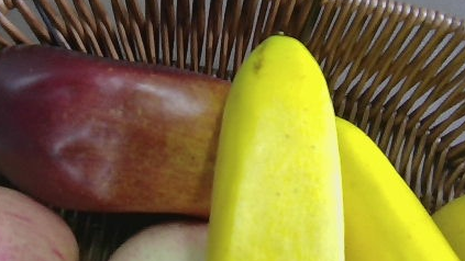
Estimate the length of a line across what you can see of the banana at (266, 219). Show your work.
Real size ≈ 3.3 cm
Edge pixels: (212, 215), (343, 226)
Size in pixels = sqrt((343 - 212)^2 + (226 - 215)^2) = 131 px
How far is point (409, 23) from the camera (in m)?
0.190
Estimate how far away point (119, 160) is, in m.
0.170
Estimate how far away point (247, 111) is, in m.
0.139
